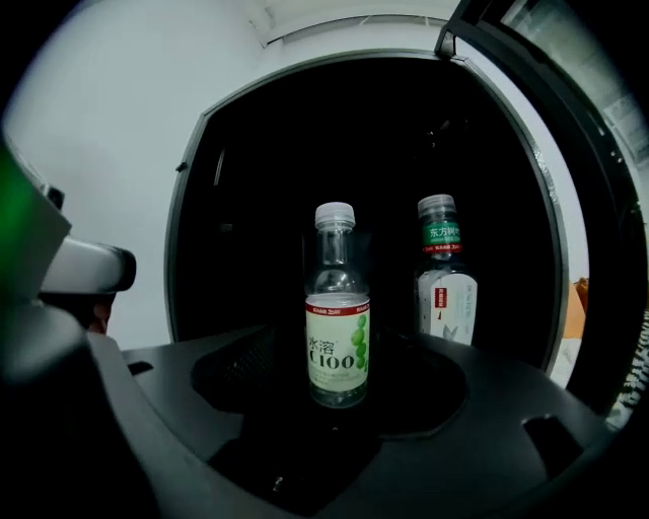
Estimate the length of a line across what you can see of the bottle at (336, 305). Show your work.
Physical size ≈ 5.3 cm
Edge pixels: (306, 306), (368, 304)
Apparent size = √((368 - 306)² + (306 - 304)²) = 62 px
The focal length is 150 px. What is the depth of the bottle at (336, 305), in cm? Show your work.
Distance from the camera = focal length × physical size / apparent size = 150 × 5.3 / 62 = 12.8 cm
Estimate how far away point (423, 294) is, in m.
0.126
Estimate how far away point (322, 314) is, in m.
0.123
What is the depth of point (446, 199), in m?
0.121
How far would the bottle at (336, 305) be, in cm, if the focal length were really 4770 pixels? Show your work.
Distance from the camera = focal length × physical size / apparent size = 4770 × 5.3 / 62 = 407.8 cm
